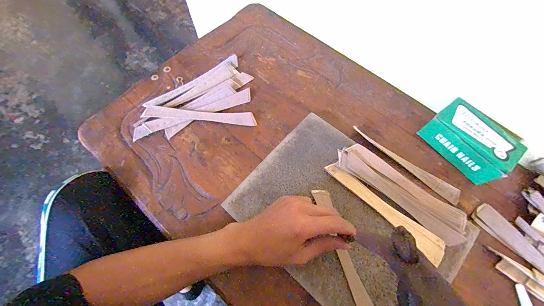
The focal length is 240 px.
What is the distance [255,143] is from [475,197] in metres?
0.351

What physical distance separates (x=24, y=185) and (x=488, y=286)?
47.83 inches

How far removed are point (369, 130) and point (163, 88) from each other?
1.248ft

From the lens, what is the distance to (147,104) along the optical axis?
0.424m

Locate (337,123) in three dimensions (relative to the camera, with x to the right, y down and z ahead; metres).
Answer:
(0.113, -0.051, 0.423)

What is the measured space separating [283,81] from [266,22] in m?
0.174

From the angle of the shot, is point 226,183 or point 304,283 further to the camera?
point 226,183

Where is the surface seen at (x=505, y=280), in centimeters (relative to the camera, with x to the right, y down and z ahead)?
(31.5, 17.2, 33.0)

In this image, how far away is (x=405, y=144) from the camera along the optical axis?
1.346ft

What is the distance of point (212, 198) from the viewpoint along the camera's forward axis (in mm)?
372

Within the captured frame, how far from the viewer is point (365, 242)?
33.1cm

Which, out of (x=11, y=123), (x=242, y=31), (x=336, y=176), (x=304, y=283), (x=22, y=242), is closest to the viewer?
(x=304, y=283)

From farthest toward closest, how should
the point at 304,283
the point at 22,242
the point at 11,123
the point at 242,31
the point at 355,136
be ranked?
the point at 11,123, the point at 22,242, the point at 242,31, the point at 355,136, the point at 304,283

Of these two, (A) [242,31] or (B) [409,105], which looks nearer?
(B) [409,105]

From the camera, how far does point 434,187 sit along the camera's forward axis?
1.231 feet

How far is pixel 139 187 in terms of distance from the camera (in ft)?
1.242

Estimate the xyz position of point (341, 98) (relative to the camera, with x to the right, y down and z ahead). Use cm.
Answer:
(12.8, -10.0, 45.0)

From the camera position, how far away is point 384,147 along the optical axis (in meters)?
0.406

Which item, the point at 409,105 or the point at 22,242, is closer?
the point at 409,105

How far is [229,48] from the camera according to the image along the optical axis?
0.490 metres

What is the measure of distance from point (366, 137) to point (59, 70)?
45.45 inches

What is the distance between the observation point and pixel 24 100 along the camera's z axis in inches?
35.59

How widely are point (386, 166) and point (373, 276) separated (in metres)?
0.153
